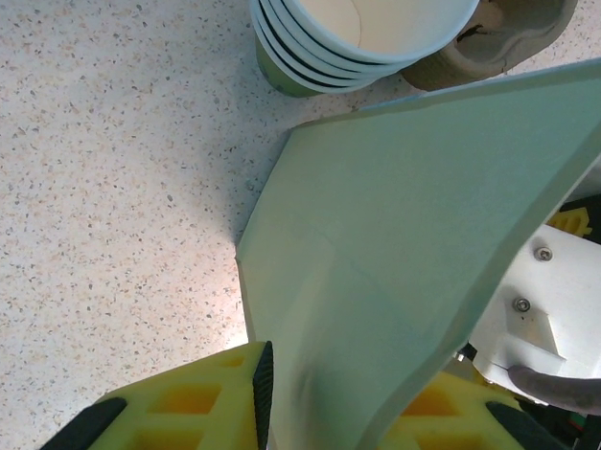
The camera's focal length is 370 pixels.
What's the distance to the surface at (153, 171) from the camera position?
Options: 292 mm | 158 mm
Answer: 292 mm
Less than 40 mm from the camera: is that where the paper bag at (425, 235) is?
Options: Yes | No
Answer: No
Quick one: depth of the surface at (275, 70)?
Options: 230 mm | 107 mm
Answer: 230 mm
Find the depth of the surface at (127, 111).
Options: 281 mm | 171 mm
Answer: 281 mm
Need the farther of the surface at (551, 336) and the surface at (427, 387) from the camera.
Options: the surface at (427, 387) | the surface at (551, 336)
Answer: the surface at (551, 336)
